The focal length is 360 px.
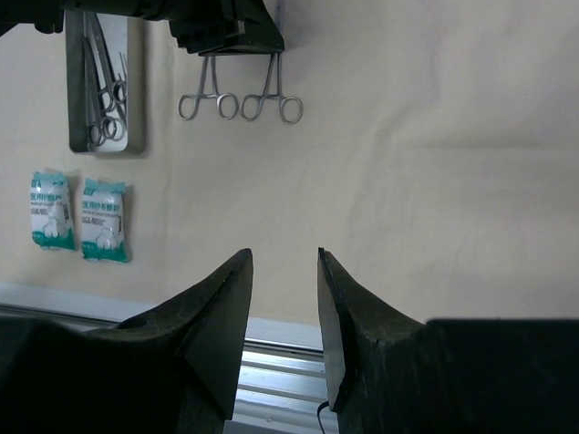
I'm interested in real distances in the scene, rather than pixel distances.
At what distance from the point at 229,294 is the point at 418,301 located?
0.298m

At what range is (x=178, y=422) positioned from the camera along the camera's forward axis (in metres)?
0.071

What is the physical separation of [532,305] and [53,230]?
546 millimetres

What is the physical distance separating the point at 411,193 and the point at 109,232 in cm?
34.7

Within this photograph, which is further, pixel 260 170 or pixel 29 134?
pixel 29 134

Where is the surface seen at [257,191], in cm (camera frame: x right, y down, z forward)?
(-3.5, -2.8, 39.8)

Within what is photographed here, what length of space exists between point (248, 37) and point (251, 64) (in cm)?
7.8

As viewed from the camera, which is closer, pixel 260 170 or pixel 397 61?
pixel 397 61

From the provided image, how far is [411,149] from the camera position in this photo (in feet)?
1.147

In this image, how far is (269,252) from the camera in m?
0.398

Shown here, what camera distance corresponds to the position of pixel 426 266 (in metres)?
0.353

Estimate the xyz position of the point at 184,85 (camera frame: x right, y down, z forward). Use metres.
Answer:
(-0.121, -0.153, 0.415)

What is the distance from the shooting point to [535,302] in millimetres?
328

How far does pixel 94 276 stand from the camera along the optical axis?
1.537ft

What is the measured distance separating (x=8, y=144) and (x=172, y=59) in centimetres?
27.5

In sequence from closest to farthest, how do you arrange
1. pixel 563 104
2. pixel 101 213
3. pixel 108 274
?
pixel 563 104
pixel 101 213
pixel 108 274

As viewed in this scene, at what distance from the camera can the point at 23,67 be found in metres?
0.478

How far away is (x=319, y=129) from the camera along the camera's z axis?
37.4 cm

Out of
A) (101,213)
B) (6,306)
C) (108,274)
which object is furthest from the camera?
(6,306)

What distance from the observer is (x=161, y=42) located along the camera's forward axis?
1.374ft

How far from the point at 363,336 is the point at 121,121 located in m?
0.456

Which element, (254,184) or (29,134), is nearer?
(254,184)

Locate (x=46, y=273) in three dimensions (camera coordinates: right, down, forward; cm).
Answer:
(-33.1, 7.8, 49.1)
